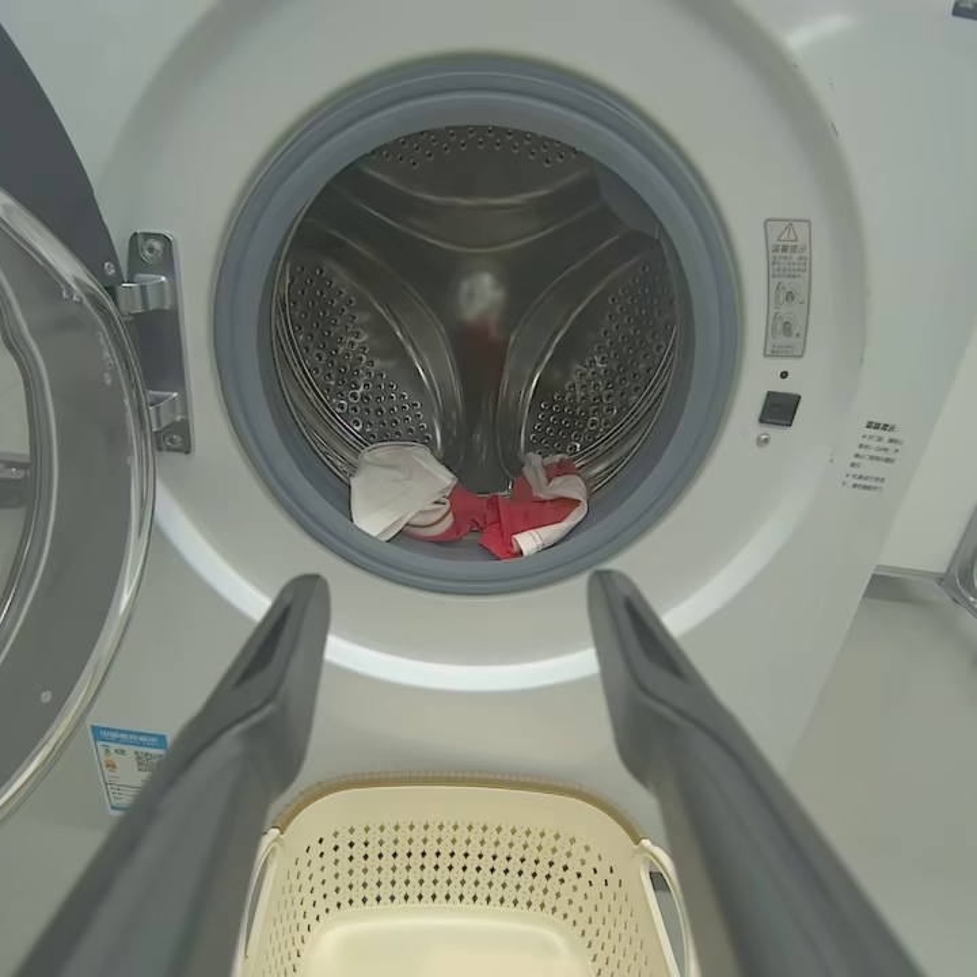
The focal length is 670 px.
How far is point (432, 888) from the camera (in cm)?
48.2
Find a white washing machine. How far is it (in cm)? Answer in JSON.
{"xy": [719, 316], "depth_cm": 33.3}
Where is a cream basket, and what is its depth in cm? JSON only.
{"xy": [424, 879], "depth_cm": 47.9}
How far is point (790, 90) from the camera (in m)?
0.284
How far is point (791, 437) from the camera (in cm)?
36.2
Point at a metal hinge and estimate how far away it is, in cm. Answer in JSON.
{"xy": [147, 296], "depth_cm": 33.7}
